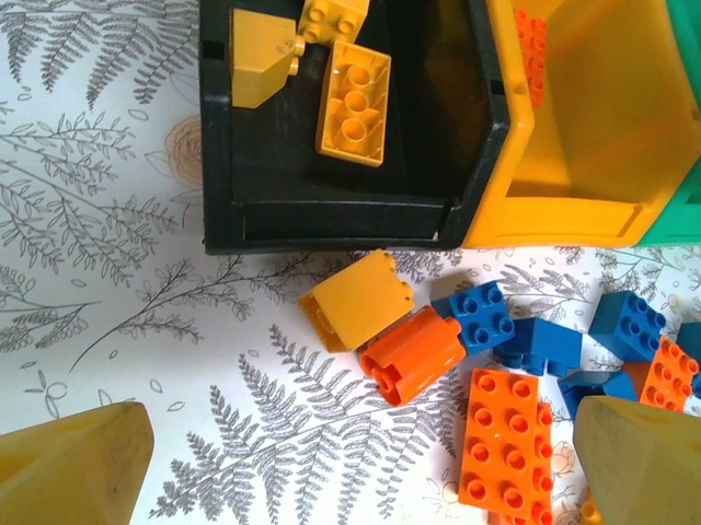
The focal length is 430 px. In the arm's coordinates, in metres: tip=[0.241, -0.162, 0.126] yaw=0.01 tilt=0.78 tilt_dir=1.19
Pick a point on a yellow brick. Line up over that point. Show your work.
Yellow brick: pixel (358, 301)
Spot straight below the gripper: (275, 397)
Error right in the image ≈ 0.028 m
Error up in the image ≈ 0.041 m
Image right, in the arm's axes = (cos(yaw), sin(yaw)) = (cos(0.01), sin(0.01)) = (1.000, 0.010)
Image up, in the arm's axes = (-sin(yaw), cos(yaw)) = (-0.010, 1.000)
Move = error right · image right + error up · image up = 0.028 · (1.000, 0.010) + 0.041 · (-0.010, 1.000) = (0.028, 0.041) m
Target = tip + move = (0.241, -0.162) + (0.028, 0.041) = (0.269, -0.121) m
Length of the move = √(0.028² + 0.041²) = 0.050 m
Already lined up (within 0.02 m)? 0.050 ≥ 0.02, so no
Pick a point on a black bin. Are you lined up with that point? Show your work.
Black bin: pixel (276, 196)
Spot straight below the gripper: (275, 397)
Error right in the image ≈ -0.010 m
Error up in the image ≈ 0.079 m
Image right, in the arm's axes = (cos(yaw), sin(yaw)) = (cos(0.01), sin(0.01)) = (1.000, 0.010)
Image up, in the arm's axes = (-sin(yaw), cos(yaw)) = (-0.010, 1.000)
Move = error right · image right + error up · image up = -0.010 · (1.000, 0.010) + 0.079 · (-0.010, 1.000) = (-0.011, 0.079) m
Target = tip + move = (0.241, -0.162) + (-0.011, 0.079) = (0.230, -0.083) m
Length of the move = √((-0.011)² + 0.079²) = 0.080 m
Lined up (within 0.02 m)? 0.080 ≥ 0.02, so no
